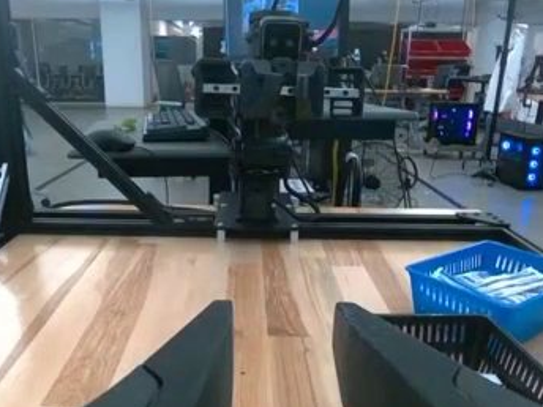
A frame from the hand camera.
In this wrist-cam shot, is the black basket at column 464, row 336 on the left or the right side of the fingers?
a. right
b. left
a.
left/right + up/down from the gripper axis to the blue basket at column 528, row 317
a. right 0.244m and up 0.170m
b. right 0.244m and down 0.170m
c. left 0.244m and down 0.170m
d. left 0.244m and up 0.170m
b.
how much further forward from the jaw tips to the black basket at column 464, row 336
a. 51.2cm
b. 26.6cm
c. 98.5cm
b.
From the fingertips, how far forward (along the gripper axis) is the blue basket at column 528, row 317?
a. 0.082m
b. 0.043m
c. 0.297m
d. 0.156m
c.
